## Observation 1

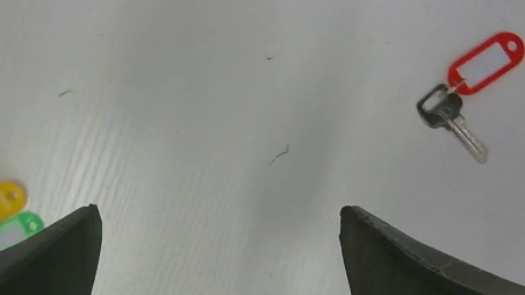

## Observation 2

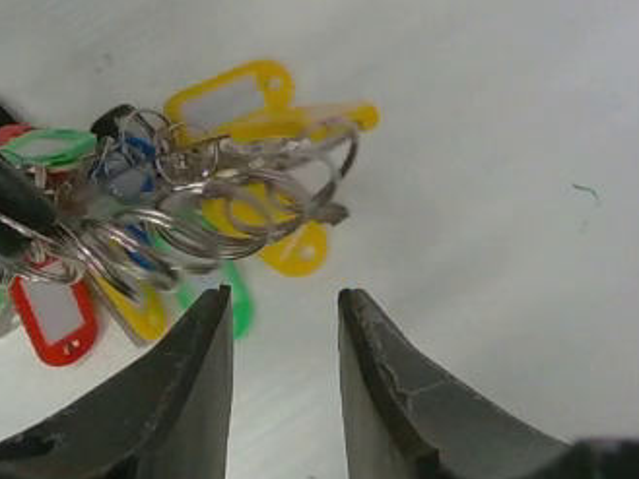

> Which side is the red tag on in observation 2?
Left
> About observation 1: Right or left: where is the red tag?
Right
